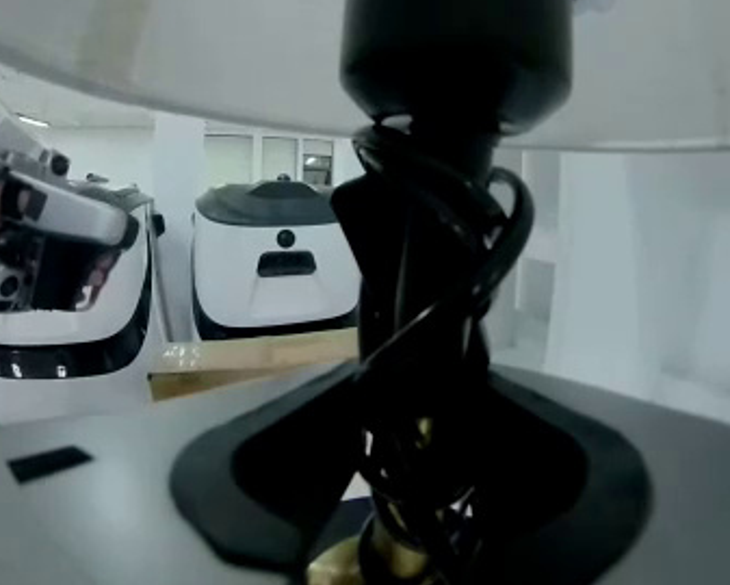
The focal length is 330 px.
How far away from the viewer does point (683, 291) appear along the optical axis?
0.903ft

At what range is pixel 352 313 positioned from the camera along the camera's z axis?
106.7 centimetres

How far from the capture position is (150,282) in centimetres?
102.0

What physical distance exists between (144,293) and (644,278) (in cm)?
118.8

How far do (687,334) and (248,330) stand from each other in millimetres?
961

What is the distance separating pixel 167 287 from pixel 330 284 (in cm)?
81.1

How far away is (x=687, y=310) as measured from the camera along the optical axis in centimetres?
27.5

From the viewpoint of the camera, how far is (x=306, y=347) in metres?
0.83

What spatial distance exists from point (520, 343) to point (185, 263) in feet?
4.53

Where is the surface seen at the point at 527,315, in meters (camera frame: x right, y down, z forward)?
(0.282, 0.051, 0.543)

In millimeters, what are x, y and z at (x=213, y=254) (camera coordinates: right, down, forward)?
(-423, -91, 905)

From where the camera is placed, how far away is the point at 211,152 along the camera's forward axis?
4.43 meters

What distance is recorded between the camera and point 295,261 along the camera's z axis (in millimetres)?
956

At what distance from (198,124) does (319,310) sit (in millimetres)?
1139

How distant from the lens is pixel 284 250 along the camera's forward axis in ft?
3.06

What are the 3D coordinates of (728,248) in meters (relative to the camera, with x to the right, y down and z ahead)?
(0.381, -0.020, 0.219)

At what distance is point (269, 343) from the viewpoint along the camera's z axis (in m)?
0.84

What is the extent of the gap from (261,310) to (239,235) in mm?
217
